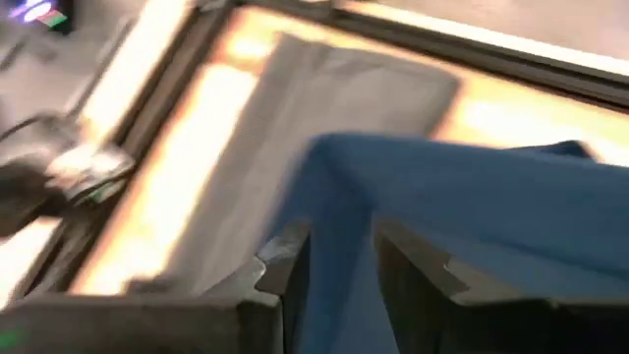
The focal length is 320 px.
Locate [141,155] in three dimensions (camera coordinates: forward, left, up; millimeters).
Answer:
(442, 239, 29)

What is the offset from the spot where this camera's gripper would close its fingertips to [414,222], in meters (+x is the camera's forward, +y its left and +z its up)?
(0.173, -0.079, -0.022)

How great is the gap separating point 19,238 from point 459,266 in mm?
642

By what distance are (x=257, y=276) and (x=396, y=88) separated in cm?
30.4

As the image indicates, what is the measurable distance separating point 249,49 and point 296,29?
0.069m

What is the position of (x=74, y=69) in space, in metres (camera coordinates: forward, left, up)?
(1.764, 1.333, 0.599)

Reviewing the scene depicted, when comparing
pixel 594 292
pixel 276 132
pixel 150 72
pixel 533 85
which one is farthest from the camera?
pixel 150 72

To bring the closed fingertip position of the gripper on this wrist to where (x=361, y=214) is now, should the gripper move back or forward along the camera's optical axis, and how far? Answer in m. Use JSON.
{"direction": "forward", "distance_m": 0.182}

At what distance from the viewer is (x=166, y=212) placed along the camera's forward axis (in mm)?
405

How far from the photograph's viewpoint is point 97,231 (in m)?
0.437

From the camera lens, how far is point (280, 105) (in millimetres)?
378

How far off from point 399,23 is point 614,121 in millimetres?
213

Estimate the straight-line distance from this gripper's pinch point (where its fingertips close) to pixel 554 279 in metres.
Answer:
0.223

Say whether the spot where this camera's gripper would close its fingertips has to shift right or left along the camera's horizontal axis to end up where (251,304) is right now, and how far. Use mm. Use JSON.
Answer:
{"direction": "left", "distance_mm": 18}

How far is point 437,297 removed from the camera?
6.4 centimetres

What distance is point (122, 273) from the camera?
40.9 centimetres

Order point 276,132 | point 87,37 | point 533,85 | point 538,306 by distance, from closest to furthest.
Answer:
point 538,306 → point 533,85 → point 276,132 → point 87,37

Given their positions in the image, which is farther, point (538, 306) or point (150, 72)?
point (150, 72)

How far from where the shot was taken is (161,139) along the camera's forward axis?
1.443 ft

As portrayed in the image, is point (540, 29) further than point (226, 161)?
No

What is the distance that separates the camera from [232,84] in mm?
414

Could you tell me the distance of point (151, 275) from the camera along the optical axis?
39.0cm

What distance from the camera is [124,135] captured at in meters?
0.458

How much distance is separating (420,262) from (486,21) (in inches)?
13.18

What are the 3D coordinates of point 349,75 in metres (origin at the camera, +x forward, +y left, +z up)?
(0.354, -0.040, 0.112)

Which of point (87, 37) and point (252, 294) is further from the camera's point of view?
point (87, 37)

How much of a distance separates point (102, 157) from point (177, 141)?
0.361 ft
